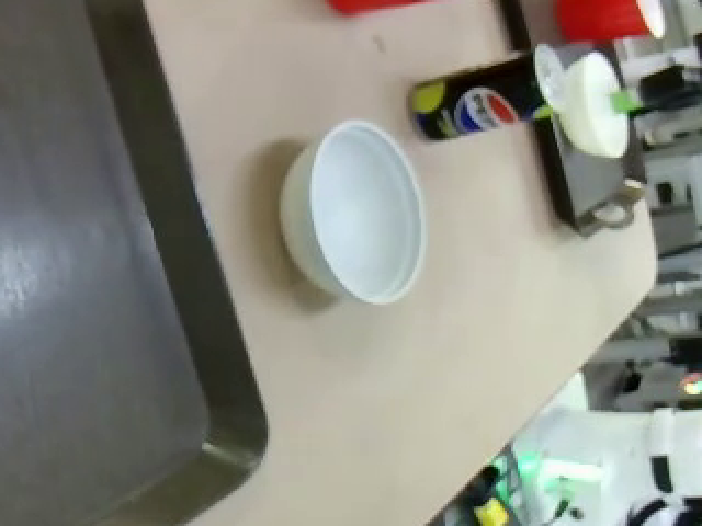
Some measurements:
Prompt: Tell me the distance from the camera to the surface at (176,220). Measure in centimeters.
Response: The depth is 41.3 centimeters.

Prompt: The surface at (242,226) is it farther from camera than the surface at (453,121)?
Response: No

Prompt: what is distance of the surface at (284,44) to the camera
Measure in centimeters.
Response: 52.2 centimeters or so.

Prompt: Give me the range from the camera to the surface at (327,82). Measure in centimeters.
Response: It's about 55.4 centimeters away.

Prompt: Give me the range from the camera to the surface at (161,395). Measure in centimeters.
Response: Depth: 40.9 centimeters.

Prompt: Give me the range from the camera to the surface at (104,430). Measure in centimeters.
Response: 37.7 centimeters.

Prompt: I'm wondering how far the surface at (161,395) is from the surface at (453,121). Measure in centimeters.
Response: They're about 31.6 centimeters apart.

